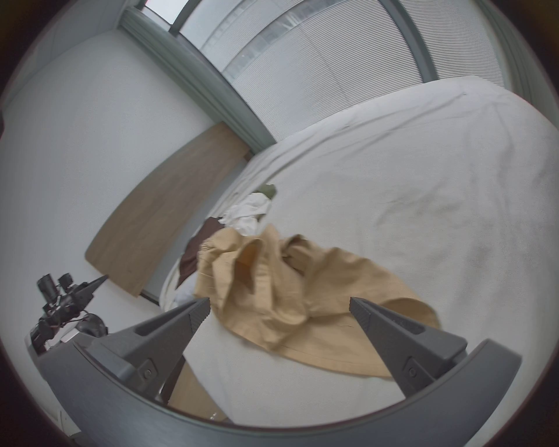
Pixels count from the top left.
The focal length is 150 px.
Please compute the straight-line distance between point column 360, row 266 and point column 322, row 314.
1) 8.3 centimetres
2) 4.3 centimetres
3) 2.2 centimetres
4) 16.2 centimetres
1)
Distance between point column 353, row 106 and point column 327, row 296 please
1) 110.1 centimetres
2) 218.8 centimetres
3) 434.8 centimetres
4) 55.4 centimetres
1)
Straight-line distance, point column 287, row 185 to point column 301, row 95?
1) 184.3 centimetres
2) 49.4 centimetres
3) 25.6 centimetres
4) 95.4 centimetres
4)
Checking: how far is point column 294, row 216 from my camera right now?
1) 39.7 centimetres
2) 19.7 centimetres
1)
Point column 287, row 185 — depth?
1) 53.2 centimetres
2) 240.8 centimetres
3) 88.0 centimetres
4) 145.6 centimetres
1)
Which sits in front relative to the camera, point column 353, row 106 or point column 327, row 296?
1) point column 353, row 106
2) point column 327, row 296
2)
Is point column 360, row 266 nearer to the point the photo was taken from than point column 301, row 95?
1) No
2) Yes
2)
